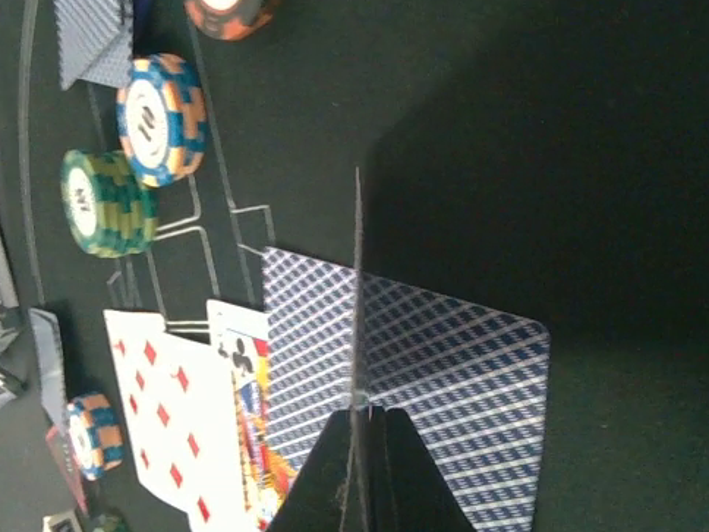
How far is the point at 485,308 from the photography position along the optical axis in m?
0.113

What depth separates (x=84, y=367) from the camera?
0.307 meters

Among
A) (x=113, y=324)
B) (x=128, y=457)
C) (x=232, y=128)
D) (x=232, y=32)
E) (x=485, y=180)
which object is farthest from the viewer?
(x=128, y=457)

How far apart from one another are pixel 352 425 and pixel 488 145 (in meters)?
0.056

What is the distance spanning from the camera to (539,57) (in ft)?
0.312

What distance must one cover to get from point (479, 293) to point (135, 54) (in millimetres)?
152

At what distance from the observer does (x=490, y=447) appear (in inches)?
4.70

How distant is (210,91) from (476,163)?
0.095 meters

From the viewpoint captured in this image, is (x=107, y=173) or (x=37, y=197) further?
(x=37, y=197)

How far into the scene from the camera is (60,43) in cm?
23.8

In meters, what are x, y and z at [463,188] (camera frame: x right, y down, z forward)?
(0.021, -0.015, 0.112)

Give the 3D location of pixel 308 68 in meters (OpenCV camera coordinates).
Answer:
(-0.011, -0.048, 0.136)

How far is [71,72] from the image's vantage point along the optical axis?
22.9cm

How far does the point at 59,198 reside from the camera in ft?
0.935

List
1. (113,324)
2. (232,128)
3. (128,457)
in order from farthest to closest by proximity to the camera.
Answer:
(128,457), (113,324), (232,128)

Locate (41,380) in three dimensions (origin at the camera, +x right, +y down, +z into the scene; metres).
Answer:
(-0.202, 0.074, 0.371)

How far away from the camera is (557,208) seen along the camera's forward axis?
99mm

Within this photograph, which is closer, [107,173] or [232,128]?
[232,128]

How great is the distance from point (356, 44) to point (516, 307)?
0.065m

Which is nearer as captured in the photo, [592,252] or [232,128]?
[592,252]

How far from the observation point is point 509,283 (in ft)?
0.358

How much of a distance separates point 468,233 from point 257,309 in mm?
82

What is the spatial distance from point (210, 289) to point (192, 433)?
0.208 ft
